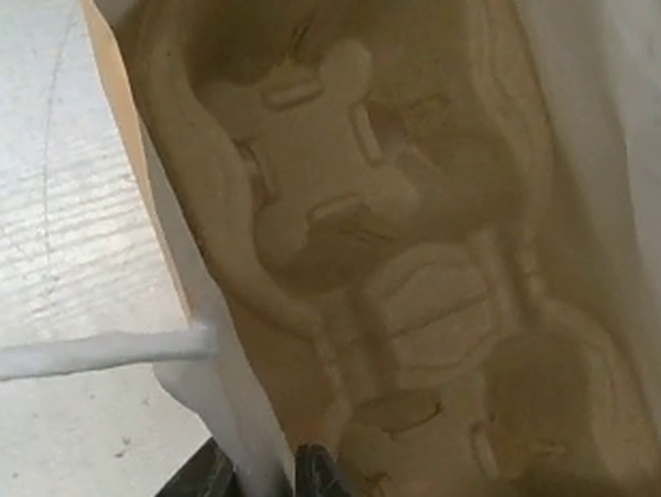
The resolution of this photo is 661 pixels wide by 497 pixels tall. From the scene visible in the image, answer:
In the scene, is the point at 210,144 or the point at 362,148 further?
the point at 362,148

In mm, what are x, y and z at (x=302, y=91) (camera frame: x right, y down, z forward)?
(-8, -45, 255)

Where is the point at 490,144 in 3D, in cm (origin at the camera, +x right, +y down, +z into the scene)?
(4.5, -2.9, 24.5)

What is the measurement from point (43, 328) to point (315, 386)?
0.616ft

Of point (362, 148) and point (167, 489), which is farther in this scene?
point (362, 148)

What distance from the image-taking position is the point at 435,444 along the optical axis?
237 mm

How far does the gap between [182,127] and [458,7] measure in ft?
0.283

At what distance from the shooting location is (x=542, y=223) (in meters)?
0.238

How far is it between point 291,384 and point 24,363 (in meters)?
0.188

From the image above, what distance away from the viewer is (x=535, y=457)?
0.237m

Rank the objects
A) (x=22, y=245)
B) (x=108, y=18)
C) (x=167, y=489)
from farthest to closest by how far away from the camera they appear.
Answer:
(x=22, y=245) → (x=108, y=18) → (x=167, y=489)

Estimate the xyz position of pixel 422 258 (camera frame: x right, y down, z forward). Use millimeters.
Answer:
(25, 3, 234)

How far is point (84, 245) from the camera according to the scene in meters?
0.366

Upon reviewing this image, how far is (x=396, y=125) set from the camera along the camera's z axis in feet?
0.842

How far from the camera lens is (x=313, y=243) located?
0.811ft

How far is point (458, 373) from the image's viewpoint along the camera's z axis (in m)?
0.234

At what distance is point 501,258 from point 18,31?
23.9cm

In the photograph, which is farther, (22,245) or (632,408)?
(22,245)

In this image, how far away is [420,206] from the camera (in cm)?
24.8

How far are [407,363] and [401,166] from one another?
0.199 ft

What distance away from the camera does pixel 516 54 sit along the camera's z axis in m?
0.240

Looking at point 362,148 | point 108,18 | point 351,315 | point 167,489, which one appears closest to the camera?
point 167,489

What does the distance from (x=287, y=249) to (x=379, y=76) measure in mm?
58
